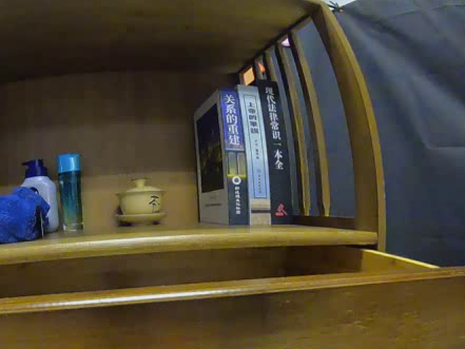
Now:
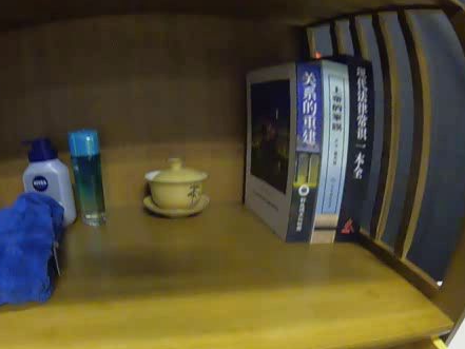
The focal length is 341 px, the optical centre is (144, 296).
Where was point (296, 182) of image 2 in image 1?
[230, 175]
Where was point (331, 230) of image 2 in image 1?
[266, 213]
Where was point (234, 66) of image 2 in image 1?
[185, 112]
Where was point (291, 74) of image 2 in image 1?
[217, 99]
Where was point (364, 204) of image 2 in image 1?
[290, 190]
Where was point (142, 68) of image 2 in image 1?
[116, 114]
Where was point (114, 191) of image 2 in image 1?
[91, 212]
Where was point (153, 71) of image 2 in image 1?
[124, 116]
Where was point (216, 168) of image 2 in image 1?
[174, 191]
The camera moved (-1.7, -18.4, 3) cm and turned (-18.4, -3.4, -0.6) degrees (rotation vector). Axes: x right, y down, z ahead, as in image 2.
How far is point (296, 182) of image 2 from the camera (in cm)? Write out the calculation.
Same point in image 1: (230, 175)
Lens distortion: too large to triangulate
Estimated depth ≈ 32.0 cm
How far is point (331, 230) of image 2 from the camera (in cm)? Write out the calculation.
Same point in image 1: (266, 213)
Lens distortion: too large to triangulate
Estimated depth ≈ 35.0 cm
